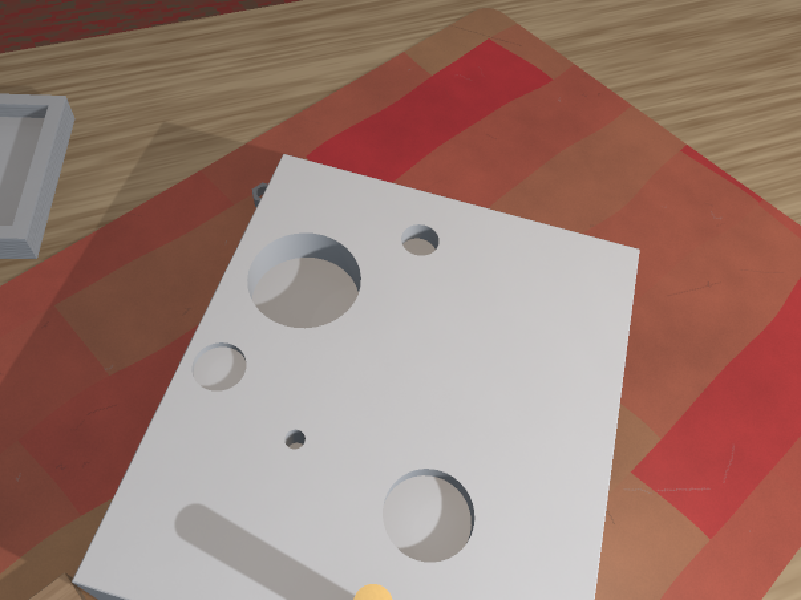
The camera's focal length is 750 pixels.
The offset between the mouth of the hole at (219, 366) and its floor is 0.4 centimetres.
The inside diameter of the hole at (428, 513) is 3.5 centimetres.
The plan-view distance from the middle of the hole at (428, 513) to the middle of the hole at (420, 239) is 12.7 centimetres.
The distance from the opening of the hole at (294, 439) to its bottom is 1.5 centimetres.
